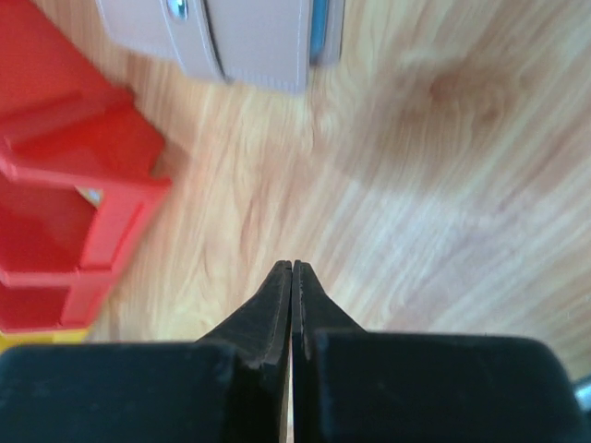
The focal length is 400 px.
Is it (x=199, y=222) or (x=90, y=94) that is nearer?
(x=90, y=94)

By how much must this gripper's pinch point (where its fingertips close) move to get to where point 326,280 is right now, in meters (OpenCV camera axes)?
(0.024, 0.014, 0.064)

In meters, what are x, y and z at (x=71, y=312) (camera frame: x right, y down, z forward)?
(-0.184, 0.075, 0.322)

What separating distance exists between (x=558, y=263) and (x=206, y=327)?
0.797ft

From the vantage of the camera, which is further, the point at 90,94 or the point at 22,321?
the point at 22,321

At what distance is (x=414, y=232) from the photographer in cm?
17.0

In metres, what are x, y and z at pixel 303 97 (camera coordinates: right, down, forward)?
(0.003, -0.051, 0.163)

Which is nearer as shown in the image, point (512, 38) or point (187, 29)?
point (512, 38)

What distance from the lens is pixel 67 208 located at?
27.4 centimetres

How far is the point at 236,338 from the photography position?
7.6 cm

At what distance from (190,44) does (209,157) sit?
6.7 centimetres

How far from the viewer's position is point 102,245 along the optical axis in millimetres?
236

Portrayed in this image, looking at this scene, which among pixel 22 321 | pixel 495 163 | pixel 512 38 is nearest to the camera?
pixel 512 38

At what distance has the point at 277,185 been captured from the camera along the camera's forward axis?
195mm

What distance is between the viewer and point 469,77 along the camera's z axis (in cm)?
12.9

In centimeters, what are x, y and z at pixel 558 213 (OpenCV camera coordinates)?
(9.1, -0.3, 13.7)

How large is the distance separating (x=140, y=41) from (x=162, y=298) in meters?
0.21

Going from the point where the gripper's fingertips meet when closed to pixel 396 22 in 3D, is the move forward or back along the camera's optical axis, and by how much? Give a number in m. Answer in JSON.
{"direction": "back", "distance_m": 0.019}

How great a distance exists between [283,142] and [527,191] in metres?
0.10

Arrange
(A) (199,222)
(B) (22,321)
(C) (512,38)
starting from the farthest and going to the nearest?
1. (B) (22,321)
2. (A) (199,222)
3. (C) (512,38)

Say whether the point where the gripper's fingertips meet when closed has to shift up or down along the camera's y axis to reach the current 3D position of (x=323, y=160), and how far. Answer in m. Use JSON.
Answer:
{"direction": "up", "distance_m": 0.044}

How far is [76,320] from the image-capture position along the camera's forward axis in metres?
0.34

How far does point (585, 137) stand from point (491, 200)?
35 millimetres

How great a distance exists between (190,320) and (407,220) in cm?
21.5

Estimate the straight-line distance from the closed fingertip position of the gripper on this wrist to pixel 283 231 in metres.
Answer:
0.06

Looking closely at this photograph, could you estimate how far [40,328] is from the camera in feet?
1.11

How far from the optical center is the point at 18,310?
1.094 ft
